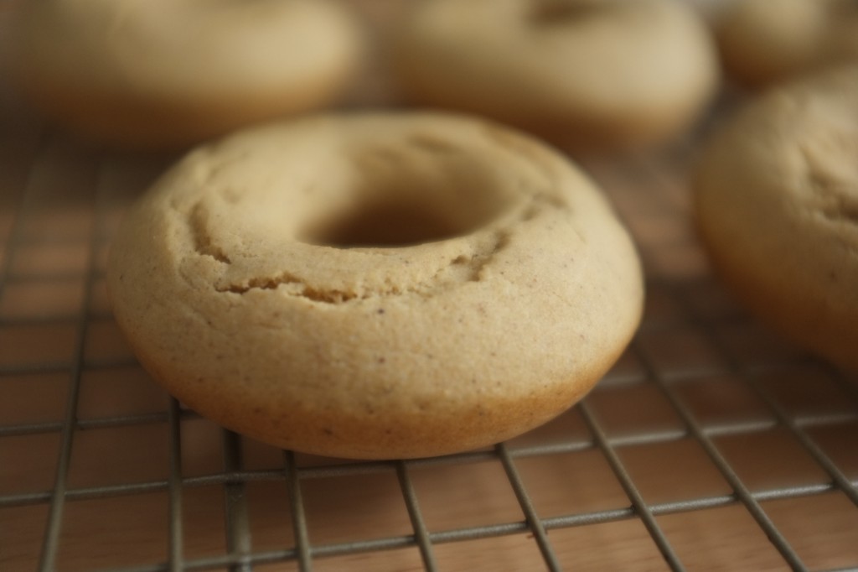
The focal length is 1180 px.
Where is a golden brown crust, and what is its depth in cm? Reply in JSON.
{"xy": [387, 311], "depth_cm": 15.3}
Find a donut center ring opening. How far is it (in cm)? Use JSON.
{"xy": [407, 208], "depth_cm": 19.5}
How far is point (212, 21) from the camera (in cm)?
21.9
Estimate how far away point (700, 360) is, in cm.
19.0
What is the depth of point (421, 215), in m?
0.195
